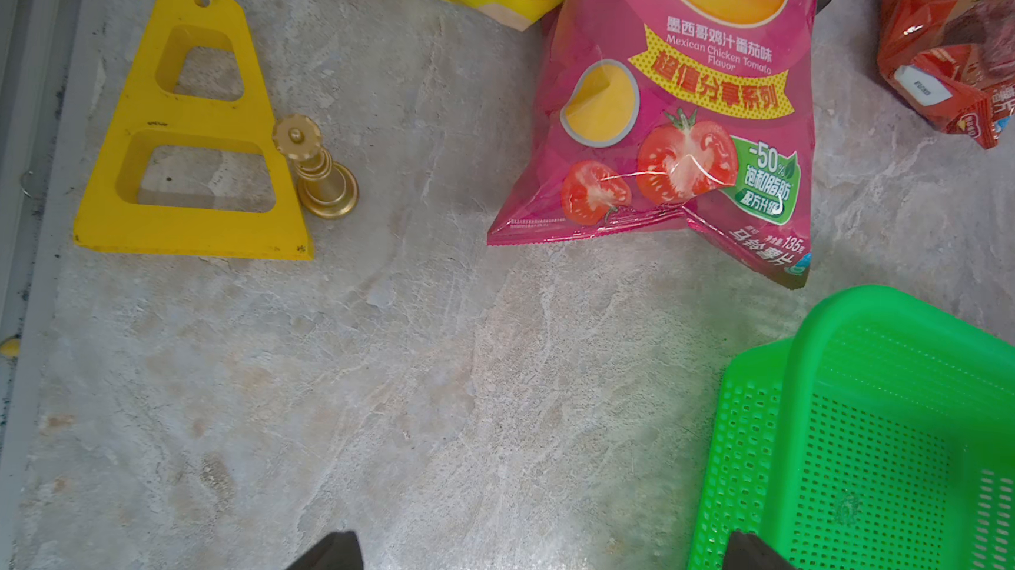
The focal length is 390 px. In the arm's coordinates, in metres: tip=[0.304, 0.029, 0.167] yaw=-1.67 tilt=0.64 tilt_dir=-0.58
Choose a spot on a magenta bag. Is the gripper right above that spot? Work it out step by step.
Magenta bag: at (667, 136)
Going straight down, the gripper lands at: (461, 432)
Offset right in the image ≈ 0.086 m
Offset up in the image ≈ 0.145 m
Image right, in the arm's axes = (cos(yaw), sin(yaw)) = (cos(-1.67), sin(-1.67)) = (-0.099, -0.995)
Image up, in the arm's axes = (-sin(yaw), cos(yaw)) = (0.995, -0.099)
Move = offset right · image right + offset up · image up = 0.086 · (-0.099, -0.995) + 0.145 · (0.995, -0.099) = (0.136, -0.100) m
Goal = tip + move = (0.304, 0.029) + (0.136, -0.100) = (0.440, -0.071) m
Length of the move = √(0.136² + (-0.100)²) = 0.169 m
Lined up (within 0.02 m)? 0.169 ≥ 0.02, so no
